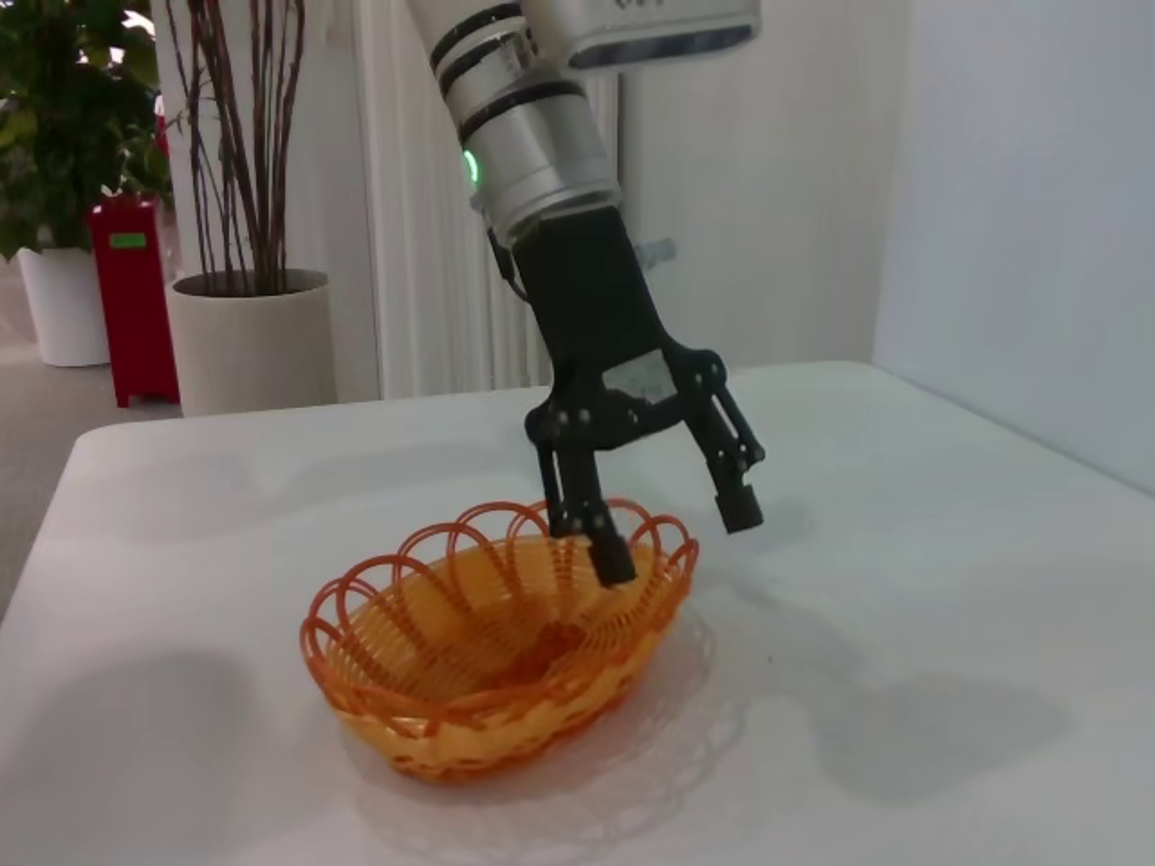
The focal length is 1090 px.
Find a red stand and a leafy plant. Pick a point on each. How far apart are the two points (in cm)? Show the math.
Red stand: pixel (136, 291), depth: about 300.8 cm
Leafy plant: pixel (65, 163), depth: about 298.7 cm
Offset in the image plane: about 38.8 cm
Depth offset = 300.8 - 298.7 = 2.1 cm
Straight-line distance = sqrt(offset in the image plane^2 + depth offset^2) = sqrt(38.8^2 + 2.1^2) = 38.9 cm
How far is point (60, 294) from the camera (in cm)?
325.0
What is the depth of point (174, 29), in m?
2.237
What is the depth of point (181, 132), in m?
2.413
